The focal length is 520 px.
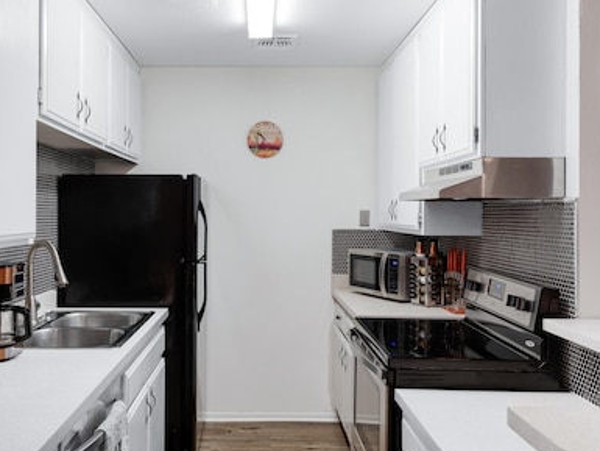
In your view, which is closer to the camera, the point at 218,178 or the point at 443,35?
the point at 443,35

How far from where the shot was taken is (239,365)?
11.7 feet

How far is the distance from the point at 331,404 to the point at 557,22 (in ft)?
8.67

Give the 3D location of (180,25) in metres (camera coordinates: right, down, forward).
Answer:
(-0.63, -1.05, 2.68)

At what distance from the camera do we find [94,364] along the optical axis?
1781mm

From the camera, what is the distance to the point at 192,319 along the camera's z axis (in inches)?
114

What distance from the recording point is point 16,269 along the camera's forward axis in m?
1.95

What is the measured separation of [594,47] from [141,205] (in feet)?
7.06

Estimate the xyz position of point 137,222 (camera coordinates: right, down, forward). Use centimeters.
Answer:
(-90, -2, 281)

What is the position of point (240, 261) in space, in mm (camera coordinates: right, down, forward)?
(-417, 246, 3573)

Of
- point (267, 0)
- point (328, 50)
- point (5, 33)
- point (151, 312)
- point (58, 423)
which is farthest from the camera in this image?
point (328, 50)

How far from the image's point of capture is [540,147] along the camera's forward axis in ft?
6.70

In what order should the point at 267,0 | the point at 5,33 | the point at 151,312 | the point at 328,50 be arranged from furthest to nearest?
the point at 328,50, the point at 151,312, the point at 267,0, the point at 5,33

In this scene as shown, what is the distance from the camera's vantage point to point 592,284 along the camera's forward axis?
195cm

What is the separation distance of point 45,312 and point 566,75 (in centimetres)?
255

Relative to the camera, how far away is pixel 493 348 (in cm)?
215

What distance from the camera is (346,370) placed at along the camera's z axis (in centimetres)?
293

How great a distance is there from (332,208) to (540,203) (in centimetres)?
157

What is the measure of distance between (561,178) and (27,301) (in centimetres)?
204

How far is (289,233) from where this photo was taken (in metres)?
3.61

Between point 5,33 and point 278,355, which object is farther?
point 278,355

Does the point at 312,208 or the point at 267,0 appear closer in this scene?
the point at 267,0

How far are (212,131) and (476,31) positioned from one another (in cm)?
194
